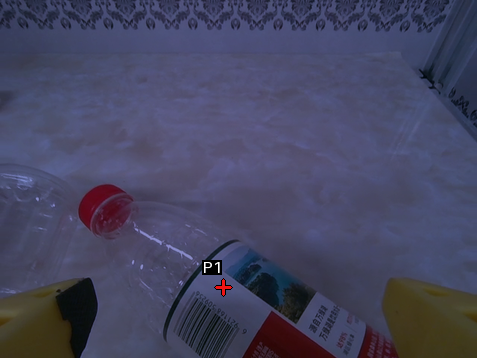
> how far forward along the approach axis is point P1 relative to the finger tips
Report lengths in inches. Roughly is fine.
approximately 1 inch
